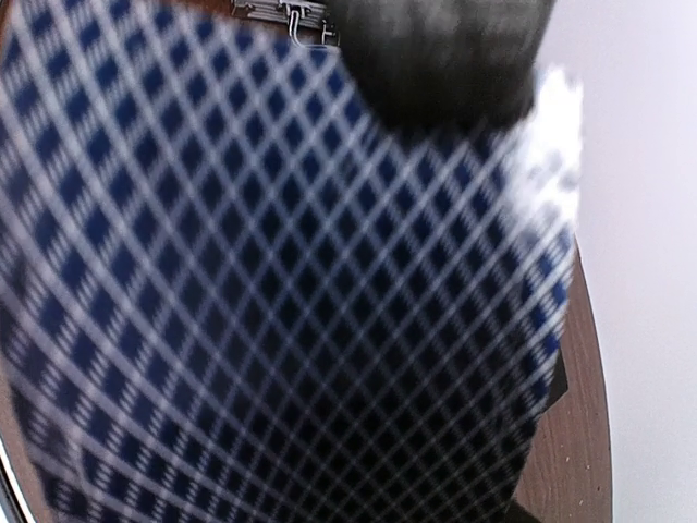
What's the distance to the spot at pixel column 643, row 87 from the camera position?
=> Approximately 37.9 cm.
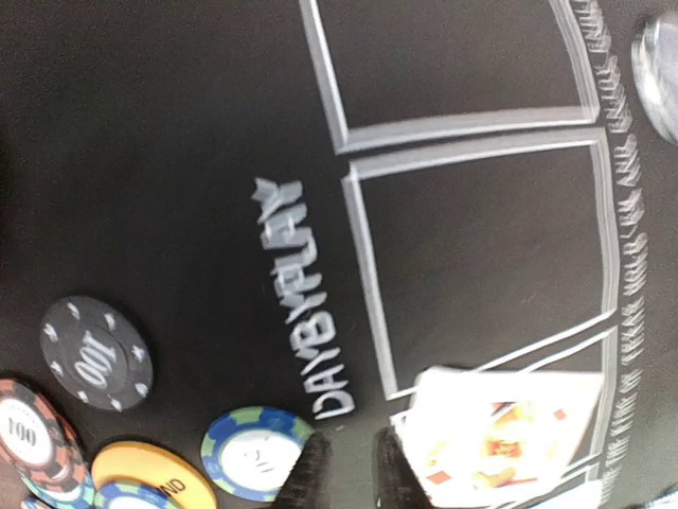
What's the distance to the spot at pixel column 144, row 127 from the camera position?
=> Approximately 7.8 cm.
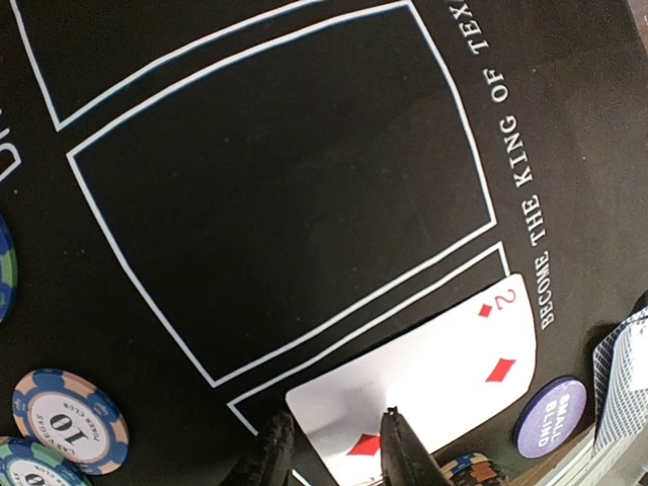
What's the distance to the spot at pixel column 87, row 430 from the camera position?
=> Approximately 7.2 cm.
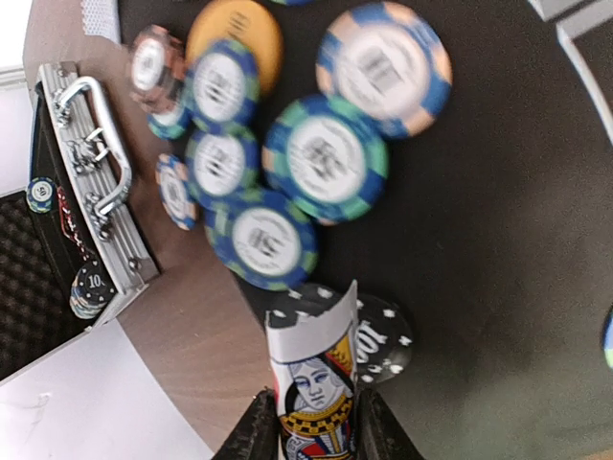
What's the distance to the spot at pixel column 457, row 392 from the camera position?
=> Approximately 10.5 cm.
